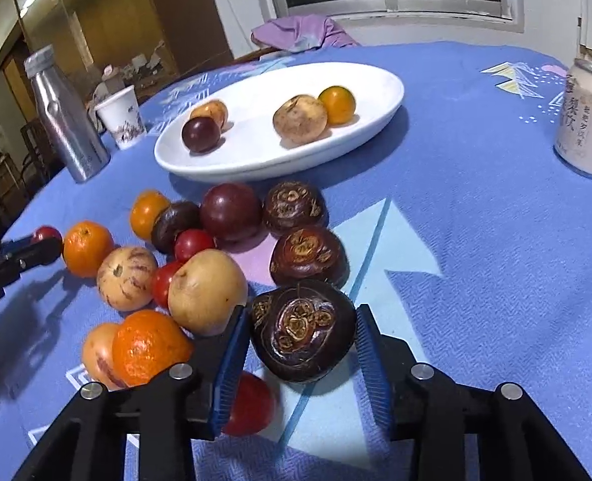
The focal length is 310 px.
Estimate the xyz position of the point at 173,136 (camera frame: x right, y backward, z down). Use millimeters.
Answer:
(-137, -312, -115)

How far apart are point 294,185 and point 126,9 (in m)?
1.40

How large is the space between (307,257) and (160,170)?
24.5cm

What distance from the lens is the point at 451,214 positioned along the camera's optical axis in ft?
0.59

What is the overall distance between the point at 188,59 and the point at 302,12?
24.00 inches

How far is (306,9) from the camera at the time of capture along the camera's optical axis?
1.20 meters

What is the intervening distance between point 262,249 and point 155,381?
13.4 centimetres

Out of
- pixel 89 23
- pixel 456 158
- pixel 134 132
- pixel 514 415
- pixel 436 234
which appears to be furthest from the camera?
pixel 89 23

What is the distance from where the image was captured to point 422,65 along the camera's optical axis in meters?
0.38

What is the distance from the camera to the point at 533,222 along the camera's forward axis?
6.22 inches

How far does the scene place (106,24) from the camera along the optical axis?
38.86 inches

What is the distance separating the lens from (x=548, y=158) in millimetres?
195

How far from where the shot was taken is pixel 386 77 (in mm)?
285

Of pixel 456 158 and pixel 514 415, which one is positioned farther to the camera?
pixel 456 158

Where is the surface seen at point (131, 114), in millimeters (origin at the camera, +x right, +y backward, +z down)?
(-251, -394, -190)

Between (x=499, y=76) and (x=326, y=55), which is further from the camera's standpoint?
(x=326, y=55)

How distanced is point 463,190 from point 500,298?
0.09 m

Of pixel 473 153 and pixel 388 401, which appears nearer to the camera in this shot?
pixel 388 401

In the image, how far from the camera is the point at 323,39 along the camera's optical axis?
922mm

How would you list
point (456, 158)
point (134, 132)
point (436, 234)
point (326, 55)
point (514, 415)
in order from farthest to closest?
1. point (326, 55)
2. point (134, 132)
3. point (456, 158)
4. point (436, 234)
5. point (514, 415)

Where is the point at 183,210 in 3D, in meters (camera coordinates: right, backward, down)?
(-0.073, -0.192, -0.019)

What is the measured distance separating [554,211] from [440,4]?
1.35 metres

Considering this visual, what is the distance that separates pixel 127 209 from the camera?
28.2cm
